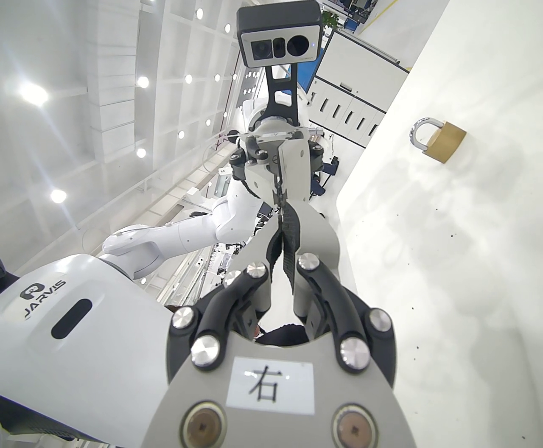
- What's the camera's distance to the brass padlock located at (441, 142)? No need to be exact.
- Around 25 centimetres.
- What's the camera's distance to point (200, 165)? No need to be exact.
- Around 624 centimetres.
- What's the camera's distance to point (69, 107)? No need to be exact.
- Around 255 centimetres.
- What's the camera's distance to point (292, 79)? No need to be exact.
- Around 21 centimetres.
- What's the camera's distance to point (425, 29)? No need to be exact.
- Around 196 centimetres.
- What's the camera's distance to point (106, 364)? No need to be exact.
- Around 29 centimetres.
